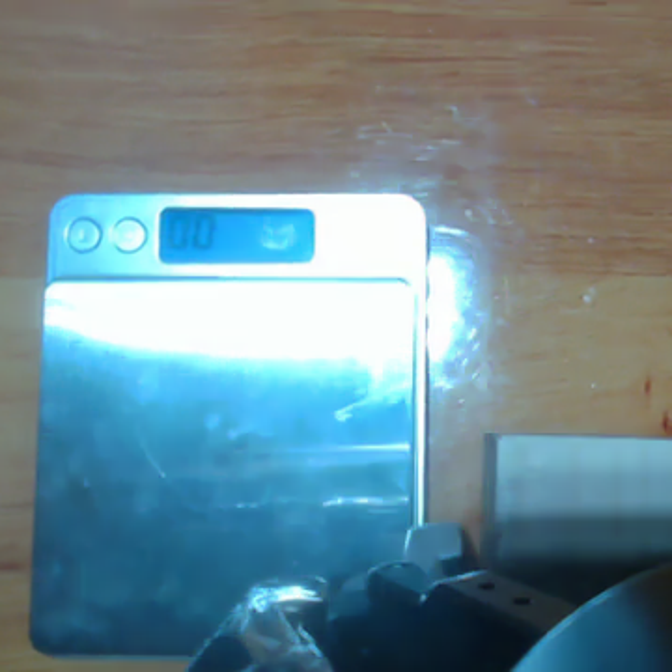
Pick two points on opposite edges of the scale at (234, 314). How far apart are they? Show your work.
Actual size ≈ 12.1 cm
Edge pixels: (40, 423), (424, 427)
Size in the image = √((424 − 40)² + (427 − 423)²) = 384 px
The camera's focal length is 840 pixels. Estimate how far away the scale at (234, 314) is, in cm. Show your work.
Distance from the camera = focal length × actual size ÷ size in the image = 840 × 12.1 ÷ 384 = 26.5 cm
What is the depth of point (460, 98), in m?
0.286
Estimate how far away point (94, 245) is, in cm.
27.6
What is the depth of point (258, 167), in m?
0.286
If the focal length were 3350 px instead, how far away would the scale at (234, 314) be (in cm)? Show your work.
Distance from the camera = focal length × actual size ÷ size in the image = 3350 × 12.1 ÷ 384 = 105.6 cm
